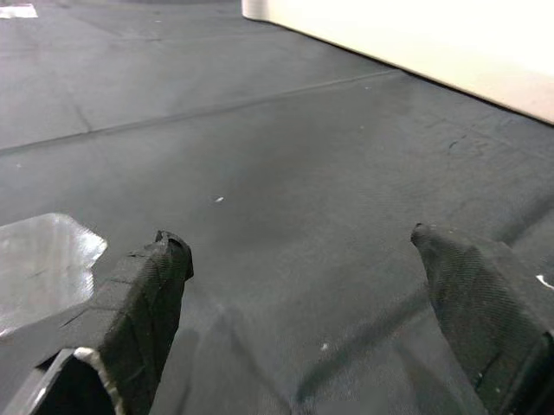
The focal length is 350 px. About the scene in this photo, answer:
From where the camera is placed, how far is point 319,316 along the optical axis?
14.9cm

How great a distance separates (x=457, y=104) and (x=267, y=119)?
8.60 inches

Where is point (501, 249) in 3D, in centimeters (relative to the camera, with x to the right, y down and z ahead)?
(4.9, 0.9, 7.8)

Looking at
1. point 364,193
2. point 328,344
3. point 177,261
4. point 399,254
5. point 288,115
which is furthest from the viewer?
point 288,115

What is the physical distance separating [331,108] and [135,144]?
7.06 inches

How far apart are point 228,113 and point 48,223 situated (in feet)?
0.559

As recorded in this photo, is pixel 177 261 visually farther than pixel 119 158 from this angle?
No

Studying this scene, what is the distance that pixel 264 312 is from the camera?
5.82 inches

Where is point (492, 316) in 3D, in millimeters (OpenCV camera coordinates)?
(43, 21, 71)

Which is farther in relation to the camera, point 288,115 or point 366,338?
point 288,115

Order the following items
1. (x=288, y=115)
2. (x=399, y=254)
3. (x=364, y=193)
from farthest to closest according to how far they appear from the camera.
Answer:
(x=288, y=115) → (x=364, y=193) → (x=399, y=254)

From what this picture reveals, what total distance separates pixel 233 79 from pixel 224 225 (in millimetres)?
243

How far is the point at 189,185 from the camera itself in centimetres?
21.4

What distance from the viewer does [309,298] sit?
0.156 meters

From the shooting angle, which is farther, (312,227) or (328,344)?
(312,227)

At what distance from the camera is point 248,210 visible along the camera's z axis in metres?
0.200

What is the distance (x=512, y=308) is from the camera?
6.5 centimetres

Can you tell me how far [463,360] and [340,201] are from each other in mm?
139

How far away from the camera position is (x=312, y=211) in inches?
8.01

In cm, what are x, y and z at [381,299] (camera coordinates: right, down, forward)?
(4.5, 4.0, 15.8)

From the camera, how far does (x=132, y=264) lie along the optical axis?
3.09 inches

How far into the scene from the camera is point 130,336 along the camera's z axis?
0.067m

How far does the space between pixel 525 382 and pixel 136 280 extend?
3.00 inches
